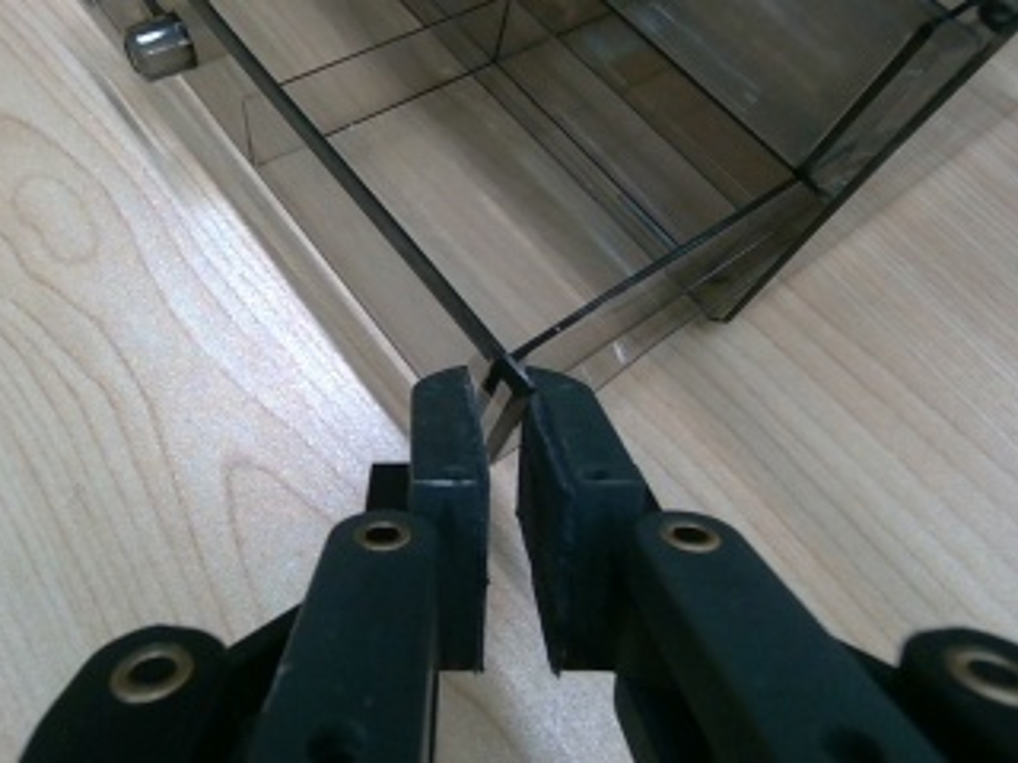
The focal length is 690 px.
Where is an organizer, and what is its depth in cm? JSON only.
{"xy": [555, 166], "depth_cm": 16.0}
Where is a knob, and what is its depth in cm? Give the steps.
Pixel: (160, 49)
Edges: (131, 57), (189, 38)
Span in pixels = √((189 − 131)² + (57 − 38)²) = 61 px
Real span ≈ 1.1 cm
Distance from the camera = focal length × real span / span in pixels = 690 × 1.1 / 61 = 12.4 cm
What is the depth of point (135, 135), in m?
0.150
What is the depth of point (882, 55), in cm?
9.5
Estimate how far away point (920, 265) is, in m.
0.162
